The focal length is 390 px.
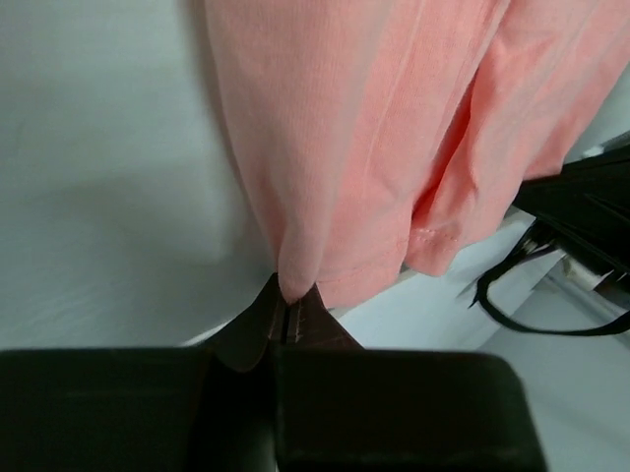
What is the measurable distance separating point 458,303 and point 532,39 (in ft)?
0.90

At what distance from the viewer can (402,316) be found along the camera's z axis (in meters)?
0.28

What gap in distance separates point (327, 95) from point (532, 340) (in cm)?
91.6

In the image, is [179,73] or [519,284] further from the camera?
[519,284]

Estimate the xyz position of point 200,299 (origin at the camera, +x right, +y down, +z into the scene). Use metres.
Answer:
(-0.036, 0.020, 0.128)

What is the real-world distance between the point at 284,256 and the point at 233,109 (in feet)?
0.15

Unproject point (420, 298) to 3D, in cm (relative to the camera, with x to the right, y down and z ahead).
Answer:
(8.2, 4.3, 28.1)

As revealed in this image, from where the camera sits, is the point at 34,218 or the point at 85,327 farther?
the point at 85,327

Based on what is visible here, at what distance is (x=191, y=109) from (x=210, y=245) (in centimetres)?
4.4

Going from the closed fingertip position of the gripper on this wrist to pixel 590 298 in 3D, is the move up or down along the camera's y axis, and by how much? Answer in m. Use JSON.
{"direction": "down", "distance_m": 0.096}

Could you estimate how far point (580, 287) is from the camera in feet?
2.37

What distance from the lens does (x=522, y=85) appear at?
5.92 inches

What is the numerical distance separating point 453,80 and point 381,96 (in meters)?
0.03

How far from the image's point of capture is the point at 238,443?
0.06m

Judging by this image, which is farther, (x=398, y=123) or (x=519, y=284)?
(x=519, y=284)

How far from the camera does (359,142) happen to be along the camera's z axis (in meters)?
0.12

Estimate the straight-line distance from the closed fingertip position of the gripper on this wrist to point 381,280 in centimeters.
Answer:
5.6

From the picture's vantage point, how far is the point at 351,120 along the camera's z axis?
0.10 meters

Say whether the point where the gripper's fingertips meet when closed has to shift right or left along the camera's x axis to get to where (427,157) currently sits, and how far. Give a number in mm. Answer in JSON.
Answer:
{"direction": "right", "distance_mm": 52}

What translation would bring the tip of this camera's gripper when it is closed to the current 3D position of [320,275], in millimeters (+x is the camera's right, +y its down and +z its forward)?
(10, -3, 2)

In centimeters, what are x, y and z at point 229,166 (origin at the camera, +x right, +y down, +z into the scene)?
(-2.0, -1.9, 9.9)

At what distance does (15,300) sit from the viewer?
87 mm

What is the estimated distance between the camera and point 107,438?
0.03 meters

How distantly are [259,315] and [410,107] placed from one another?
8.2 cm

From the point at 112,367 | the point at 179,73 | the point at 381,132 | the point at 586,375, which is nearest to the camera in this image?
the point at 112,367

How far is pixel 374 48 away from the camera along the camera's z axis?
0.09 meters

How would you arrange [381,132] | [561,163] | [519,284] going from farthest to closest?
[519,284] → [561,163] → [381,132]
